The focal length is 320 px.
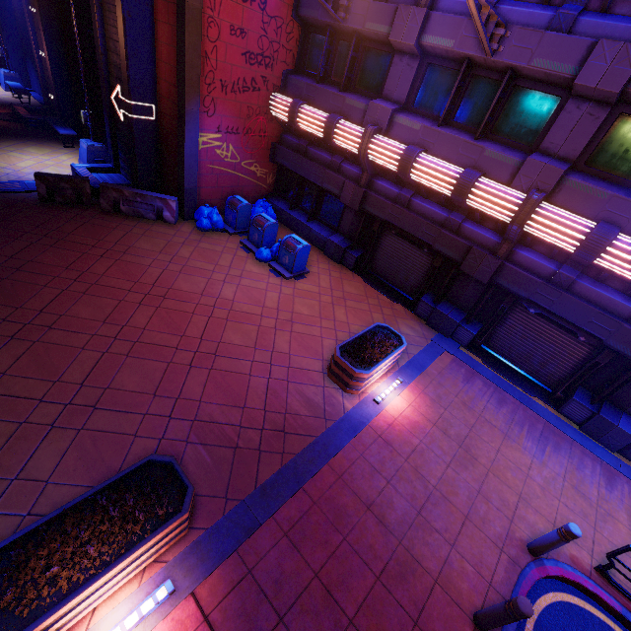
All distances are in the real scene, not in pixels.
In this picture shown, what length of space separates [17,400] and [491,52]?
12.4 meters

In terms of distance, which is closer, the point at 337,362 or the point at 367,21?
the point at 337,362

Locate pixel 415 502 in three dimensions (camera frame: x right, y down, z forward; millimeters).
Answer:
(1892, 3532, 5965)

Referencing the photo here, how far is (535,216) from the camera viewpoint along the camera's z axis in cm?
759

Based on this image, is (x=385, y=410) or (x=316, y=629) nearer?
(x=316, y=629)

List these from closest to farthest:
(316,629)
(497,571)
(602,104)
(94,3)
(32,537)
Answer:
1. (32,537)
2. (316,629)
3. (497,571)
4. (602,104)
5. (94,3)

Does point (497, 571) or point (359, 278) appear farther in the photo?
point (359, 278)

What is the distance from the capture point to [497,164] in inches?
325

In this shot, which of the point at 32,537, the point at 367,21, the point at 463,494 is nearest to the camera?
the point at 32,537

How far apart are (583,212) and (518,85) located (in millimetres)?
3639

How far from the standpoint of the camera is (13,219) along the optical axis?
376 inches

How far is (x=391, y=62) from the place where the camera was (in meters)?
9.73

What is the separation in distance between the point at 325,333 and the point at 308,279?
2817 mm

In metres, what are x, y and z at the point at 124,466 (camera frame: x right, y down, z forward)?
(-3.13, 2.48, 5.17)

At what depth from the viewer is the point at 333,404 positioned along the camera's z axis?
724cm

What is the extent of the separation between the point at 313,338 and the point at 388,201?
5.45 m

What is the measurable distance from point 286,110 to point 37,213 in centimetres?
905

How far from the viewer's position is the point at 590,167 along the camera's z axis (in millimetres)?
7562

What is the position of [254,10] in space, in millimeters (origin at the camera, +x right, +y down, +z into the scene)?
(-1910, -9611, 9938)

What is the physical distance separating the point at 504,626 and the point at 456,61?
1229cm

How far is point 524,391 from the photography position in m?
9.41

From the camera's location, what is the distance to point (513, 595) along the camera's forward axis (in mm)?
5180

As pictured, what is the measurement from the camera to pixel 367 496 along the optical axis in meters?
5.82
